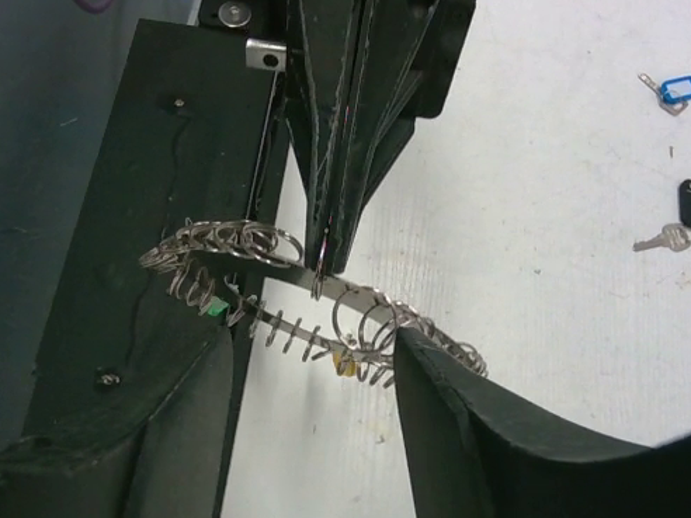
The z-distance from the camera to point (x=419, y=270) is 454 millimetres.
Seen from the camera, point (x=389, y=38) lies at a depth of 154 millimetres.
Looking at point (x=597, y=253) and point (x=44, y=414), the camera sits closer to point (x=44, y=414).
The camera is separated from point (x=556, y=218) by 482 millimetres.
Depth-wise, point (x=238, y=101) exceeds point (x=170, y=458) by 402 millimetres.
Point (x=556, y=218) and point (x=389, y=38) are 370 millimetres apart.
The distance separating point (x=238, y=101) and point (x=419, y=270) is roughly 217 millimetres.
